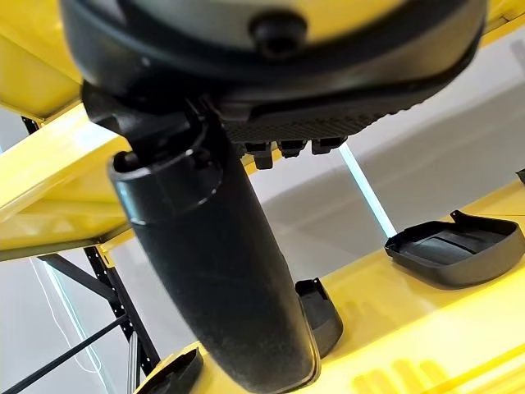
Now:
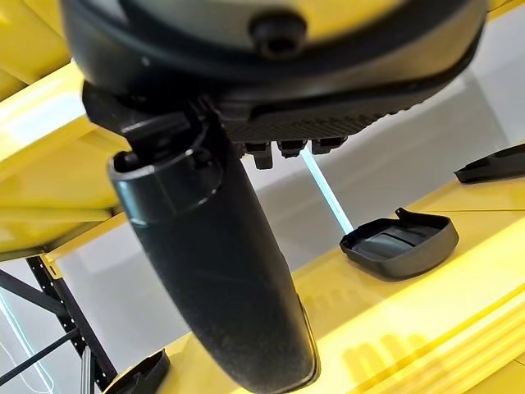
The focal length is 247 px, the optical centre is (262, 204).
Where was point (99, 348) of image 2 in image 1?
[145, 334]
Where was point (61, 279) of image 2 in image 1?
[113, 268]
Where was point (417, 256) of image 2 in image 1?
[478, 264]
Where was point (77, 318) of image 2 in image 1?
[126, 305]
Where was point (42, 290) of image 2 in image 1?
[96, 277]
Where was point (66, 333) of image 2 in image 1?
[116, 319]
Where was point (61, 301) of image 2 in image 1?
[113, 288]
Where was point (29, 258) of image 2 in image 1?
[86, 248]
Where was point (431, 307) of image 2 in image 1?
[497, 320]
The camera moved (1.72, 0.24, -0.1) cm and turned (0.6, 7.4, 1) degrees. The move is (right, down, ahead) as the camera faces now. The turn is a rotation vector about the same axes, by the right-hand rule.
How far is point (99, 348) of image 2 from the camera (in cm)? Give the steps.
In image 1: (145, 334)
Lens distortion: small
With the camera's turn undone = (145, 334) rotated by (-0.6, -7.4, -1) degrees = (105, 350)
Shift in x = 105 − 99 = 6 px, too small to triangulate
Estimated depth ≈ 67.6 cm
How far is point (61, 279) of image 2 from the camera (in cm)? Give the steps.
In image 1: (113, 268)
Lens distortion: small
With the camera's turn undone = (113, 268) rotated by (-0.6, -7.4, -1) degrees = (66, 280)
Shift in x = 66 − 61 = 5 px, too small to triangulate
Estimated depth ≈ 66.1 cm
